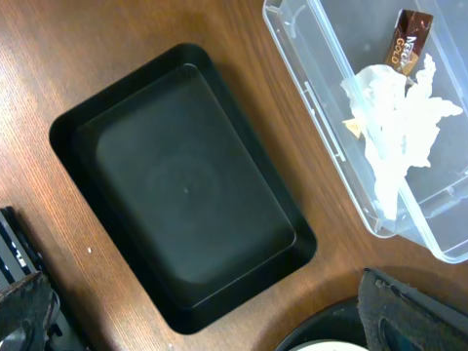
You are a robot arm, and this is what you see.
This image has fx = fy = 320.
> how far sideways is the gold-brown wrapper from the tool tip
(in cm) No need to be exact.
23 to the right
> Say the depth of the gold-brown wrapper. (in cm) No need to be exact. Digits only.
36
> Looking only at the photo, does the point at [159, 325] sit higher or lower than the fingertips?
lower
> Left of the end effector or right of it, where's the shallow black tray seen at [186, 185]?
left
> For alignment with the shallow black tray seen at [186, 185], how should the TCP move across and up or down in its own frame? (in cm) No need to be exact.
2 to the left, then 10 down
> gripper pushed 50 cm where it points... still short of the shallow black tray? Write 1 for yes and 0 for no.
0
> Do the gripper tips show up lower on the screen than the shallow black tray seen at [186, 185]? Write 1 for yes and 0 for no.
1
